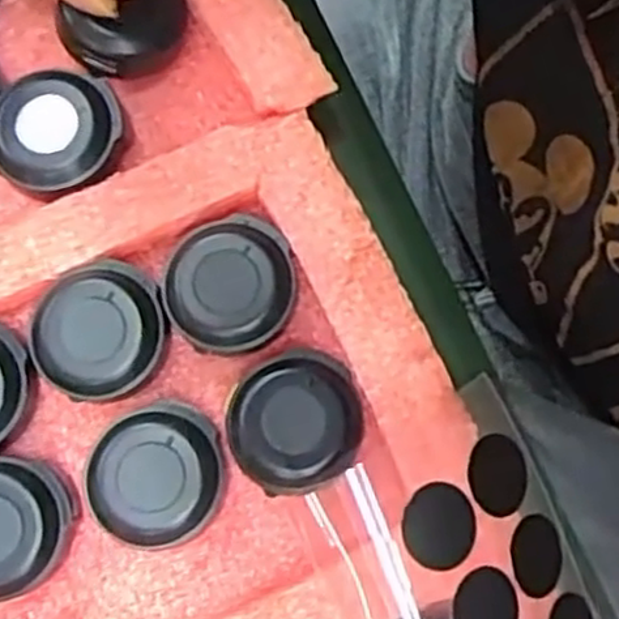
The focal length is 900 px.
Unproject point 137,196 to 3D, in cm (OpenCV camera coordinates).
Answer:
(-3.8, -2.5, 20.2)

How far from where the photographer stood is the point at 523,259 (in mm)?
276

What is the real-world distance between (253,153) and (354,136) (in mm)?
38

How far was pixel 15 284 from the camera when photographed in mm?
199

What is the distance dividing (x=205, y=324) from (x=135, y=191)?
0.035m

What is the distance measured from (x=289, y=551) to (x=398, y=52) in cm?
26.6

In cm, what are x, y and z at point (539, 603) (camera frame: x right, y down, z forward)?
(3.9, 5.0, 15.4)

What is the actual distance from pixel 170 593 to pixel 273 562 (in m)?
0.023

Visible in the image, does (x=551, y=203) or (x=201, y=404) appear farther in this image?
(x=551, y=203)

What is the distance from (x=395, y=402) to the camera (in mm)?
193

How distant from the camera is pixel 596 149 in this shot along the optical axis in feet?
0.808

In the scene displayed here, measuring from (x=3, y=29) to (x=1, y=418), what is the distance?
9.5 centimetres

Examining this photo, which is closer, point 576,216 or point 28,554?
point 28,554

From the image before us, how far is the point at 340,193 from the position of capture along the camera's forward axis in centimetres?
20.1

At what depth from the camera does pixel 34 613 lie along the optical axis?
0.198 metres

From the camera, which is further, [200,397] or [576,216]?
[576,216]

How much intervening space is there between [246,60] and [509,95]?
0.333ft

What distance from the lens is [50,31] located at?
0.219m

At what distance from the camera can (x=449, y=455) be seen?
190mm

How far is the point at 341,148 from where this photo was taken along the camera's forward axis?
0.231 metres

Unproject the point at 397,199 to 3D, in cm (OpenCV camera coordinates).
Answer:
(2.3, -2.8, 23.1)
